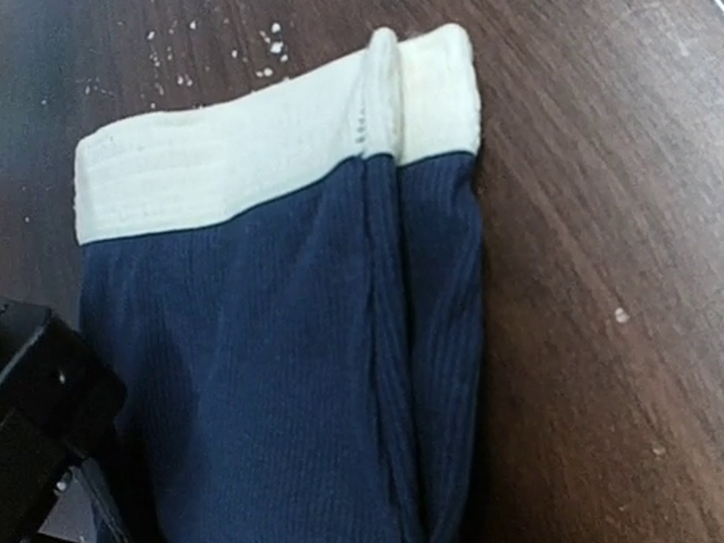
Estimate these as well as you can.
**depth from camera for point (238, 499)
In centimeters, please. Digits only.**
12.7

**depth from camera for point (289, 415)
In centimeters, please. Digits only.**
12.0

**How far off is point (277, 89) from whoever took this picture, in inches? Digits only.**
6.0

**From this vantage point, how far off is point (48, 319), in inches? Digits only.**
3.7

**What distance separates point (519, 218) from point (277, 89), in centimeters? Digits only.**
8.4

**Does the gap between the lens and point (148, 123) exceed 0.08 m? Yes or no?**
yes

